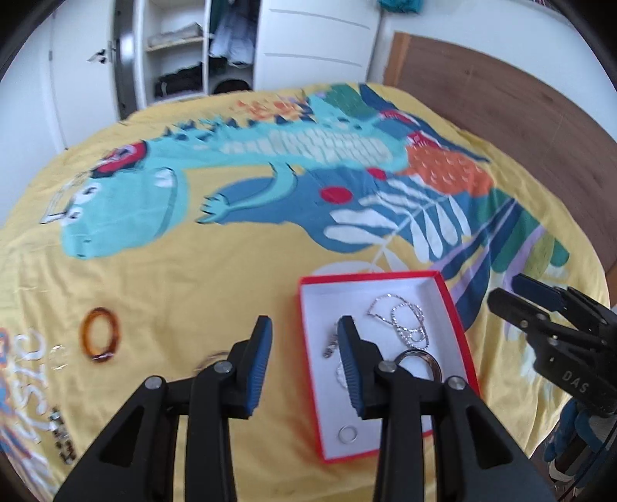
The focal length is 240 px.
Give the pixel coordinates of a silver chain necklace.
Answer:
[401,321]

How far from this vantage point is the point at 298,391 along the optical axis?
225 mm

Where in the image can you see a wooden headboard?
(501, 100)

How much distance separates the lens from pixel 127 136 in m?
0.56

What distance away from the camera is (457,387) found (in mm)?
60

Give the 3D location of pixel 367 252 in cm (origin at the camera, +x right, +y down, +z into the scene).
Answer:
(9.3, -1.2, 35.0)

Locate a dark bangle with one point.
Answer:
[424,361]

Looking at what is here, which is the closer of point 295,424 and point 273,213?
point 295,424

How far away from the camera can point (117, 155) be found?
1.562ft

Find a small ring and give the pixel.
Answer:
(347, 433)

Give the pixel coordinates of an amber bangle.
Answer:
(100, 334)

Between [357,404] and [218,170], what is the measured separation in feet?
1.58

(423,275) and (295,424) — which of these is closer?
(295,424)

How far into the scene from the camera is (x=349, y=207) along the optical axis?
0.41m

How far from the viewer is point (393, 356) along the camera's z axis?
25.9 cm

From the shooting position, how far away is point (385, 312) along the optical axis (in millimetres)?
294

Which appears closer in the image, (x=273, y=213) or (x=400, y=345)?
(x=400, y=345)

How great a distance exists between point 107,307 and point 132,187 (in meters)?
0.29

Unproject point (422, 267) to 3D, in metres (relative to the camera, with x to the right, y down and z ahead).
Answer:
(0.187, 0.011, 0.346)

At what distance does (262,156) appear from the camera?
48.5cm

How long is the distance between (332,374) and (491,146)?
794mm

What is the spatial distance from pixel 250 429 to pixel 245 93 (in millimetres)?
1139

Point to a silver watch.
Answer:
(332,346)
